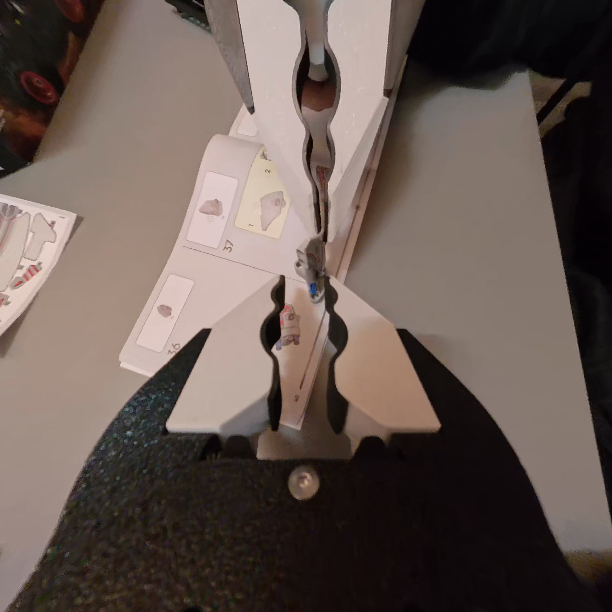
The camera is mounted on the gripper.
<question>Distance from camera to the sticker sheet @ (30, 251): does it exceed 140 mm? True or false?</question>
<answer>true</answer>
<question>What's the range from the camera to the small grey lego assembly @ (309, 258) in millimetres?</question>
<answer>143</answer>
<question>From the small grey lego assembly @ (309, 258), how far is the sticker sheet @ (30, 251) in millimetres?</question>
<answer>219</answer>
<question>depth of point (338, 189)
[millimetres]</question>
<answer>122</answer>
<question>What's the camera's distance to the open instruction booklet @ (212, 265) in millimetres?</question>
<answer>188</answer>
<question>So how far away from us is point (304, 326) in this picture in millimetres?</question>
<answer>174</answer>
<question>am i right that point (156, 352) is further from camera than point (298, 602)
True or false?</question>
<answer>true</answer>
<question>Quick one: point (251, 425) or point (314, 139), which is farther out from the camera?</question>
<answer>point (314, 139)</answer>
